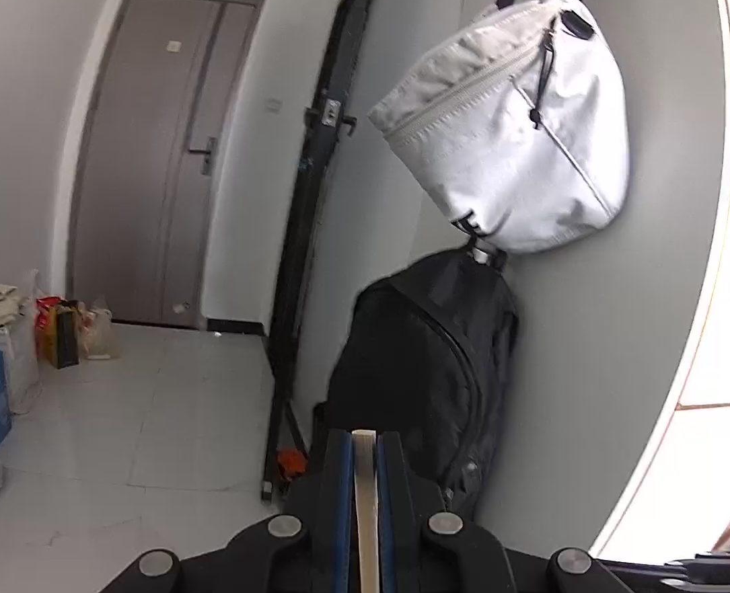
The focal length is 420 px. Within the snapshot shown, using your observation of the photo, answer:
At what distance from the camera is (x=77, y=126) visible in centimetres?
172.1

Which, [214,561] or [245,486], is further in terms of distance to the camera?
[245,486]

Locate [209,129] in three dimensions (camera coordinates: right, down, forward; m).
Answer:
(-0.843, -0.940, 2.046)

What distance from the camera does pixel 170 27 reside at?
1805 mm

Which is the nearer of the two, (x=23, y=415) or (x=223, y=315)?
(x=23, y=415)

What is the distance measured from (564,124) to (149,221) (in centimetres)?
224.6

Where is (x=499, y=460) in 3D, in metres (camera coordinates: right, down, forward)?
(0.157, 0.186, 0.435)

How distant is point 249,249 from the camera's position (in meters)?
2.272

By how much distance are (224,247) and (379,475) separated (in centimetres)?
230.4

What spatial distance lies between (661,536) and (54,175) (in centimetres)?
257.7

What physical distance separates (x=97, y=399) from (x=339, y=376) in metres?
1.230

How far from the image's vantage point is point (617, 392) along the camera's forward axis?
12.14 inches

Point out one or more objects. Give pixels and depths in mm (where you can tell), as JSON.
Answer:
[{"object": "grey door", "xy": [159, 160], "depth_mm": 2000}, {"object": "black backpack", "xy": [429, 369], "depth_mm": 377}, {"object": "pale wooden chopstick", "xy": [369, 589]}, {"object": "white bag", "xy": [517, 132], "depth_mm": 299}]

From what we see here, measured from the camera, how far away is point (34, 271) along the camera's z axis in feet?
5.092

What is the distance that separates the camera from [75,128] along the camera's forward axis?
1.720 m

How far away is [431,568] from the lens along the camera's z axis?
0.206 feet

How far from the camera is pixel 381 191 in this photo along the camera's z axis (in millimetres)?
908
